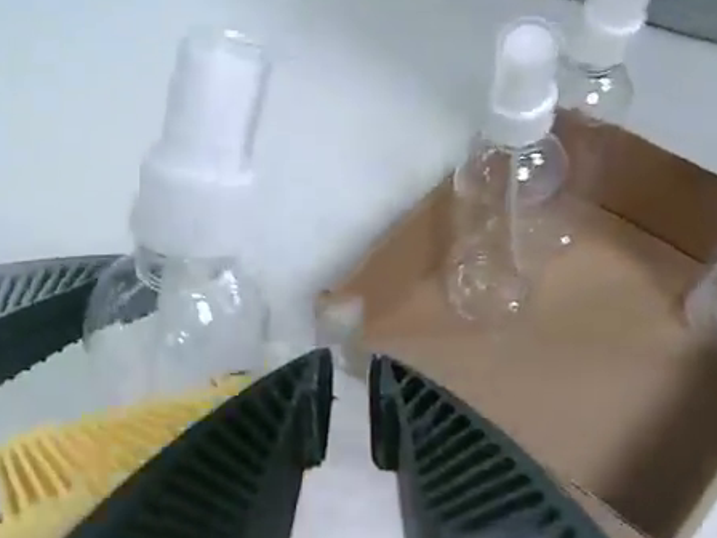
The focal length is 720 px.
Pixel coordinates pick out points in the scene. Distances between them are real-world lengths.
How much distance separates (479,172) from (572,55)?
2.37 inches

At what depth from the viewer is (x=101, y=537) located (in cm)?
8.6

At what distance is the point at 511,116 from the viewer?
0.782ft

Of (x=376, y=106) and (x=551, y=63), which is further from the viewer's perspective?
(x=376, y=106)

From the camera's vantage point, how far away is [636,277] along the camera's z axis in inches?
13.75

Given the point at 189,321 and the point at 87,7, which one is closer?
the point at 189,321

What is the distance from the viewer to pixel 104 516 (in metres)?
0.09

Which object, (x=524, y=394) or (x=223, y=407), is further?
(x=524, y=394)

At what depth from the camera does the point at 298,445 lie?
0.390 ft

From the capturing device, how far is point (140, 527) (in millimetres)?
88

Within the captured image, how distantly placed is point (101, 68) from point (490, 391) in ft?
1.04

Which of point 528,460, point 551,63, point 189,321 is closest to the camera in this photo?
point 528,460

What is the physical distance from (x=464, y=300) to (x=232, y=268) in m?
0.21

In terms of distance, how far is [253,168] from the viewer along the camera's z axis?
0.40 metres

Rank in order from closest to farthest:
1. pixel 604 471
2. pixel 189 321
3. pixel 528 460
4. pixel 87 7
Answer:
pixel 528 460 < pixel 189 321 < pixel 604 471 < pixel 87 7

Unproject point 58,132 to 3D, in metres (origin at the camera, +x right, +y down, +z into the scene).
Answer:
(-0.172, -0.078, 0.421)

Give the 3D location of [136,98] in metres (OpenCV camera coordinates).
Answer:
(-0.132, -0.102, 0.437)

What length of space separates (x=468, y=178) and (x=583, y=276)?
0.10m

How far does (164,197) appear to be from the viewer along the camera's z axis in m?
0.14

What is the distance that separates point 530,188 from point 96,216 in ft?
0.75

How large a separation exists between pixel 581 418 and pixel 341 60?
0.871 feet

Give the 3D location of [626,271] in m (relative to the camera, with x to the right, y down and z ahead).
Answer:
(0.132, 0.001, 0.352)

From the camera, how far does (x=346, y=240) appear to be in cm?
36.5
